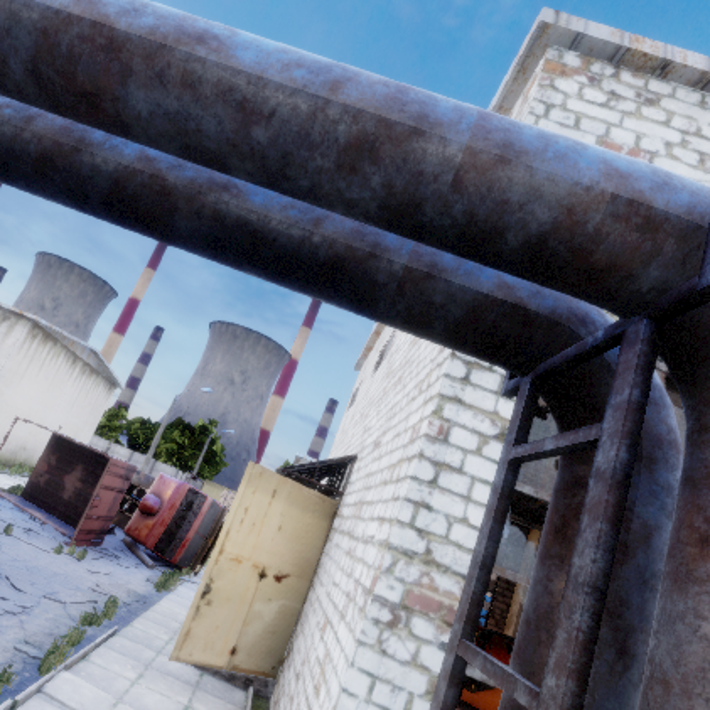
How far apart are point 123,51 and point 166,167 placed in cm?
102

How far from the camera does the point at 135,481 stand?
1007 inches

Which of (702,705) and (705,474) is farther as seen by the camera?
(705,474)

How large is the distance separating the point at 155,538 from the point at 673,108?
19870 mm

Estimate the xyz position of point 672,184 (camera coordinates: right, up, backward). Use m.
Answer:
(1.15, 0.63, -2.20)

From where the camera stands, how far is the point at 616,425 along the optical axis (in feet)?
7.20

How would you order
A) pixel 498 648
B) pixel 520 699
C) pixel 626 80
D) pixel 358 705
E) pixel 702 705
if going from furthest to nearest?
1. pixel 498 648
2. pixel 626 80
3. pixel 358 705
4. pixel 520 699
5. pixel 702 705

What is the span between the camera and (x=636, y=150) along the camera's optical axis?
25.9 feet

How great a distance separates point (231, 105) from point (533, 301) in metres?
1.92

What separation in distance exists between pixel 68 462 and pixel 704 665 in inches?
918

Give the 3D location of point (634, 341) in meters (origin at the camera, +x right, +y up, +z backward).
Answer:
(1.08, 0.05, -2.31)

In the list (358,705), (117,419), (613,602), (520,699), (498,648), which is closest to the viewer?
(520,699)

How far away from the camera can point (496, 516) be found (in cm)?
299

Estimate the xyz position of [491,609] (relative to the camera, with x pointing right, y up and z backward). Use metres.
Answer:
(5.49, -10.65, -23.51)

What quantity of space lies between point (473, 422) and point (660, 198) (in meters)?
4.54

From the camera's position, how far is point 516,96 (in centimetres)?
925

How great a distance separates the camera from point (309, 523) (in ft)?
38.5

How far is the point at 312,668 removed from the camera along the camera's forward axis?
760cm

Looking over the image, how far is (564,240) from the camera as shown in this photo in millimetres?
2191

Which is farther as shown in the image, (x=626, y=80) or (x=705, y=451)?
(x=626, y=80)

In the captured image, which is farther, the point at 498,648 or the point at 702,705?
the point at 498,648

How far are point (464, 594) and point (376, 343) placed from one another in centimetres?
1829

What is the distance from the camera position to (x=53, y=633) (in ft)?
29.5
